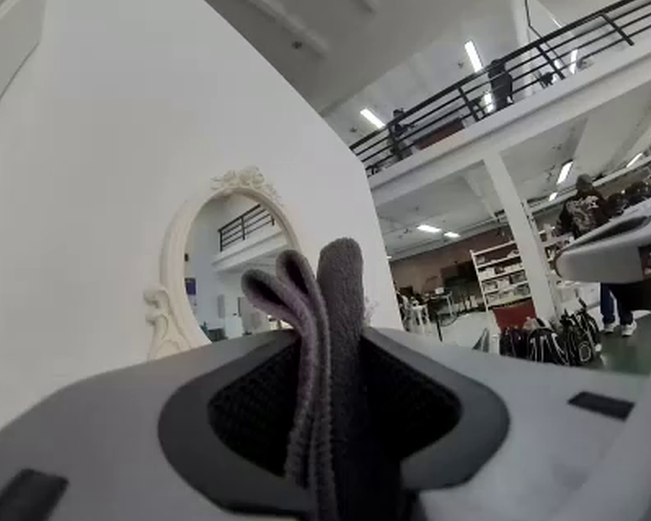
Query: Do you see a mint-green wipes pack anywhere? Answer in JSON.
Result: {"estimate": false}
Query: Pick the farther one: the surface at [304, 59] or the surface at [315, 2]. Answer in JSON.
Result: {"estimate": "surface at [304, 59]"}
Query: Can you see a folded cloth? Answer in JSON.
Result: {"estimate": true}
Query: Please determine whether the surface at [465, 28] is closer to the camera than the surface at [470, 56]. Answer in JSON.
Result: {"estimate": true}
